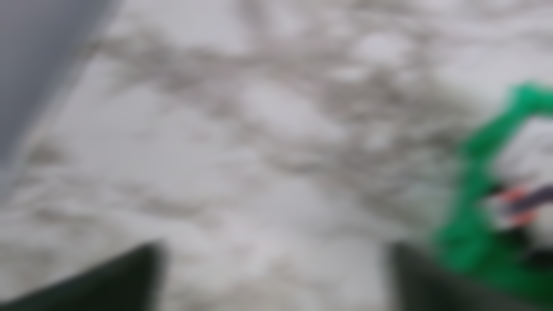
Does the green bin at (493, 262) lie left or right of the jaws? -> Right.
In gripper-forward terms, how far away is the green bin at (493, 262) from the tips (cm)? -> 10.2cm.
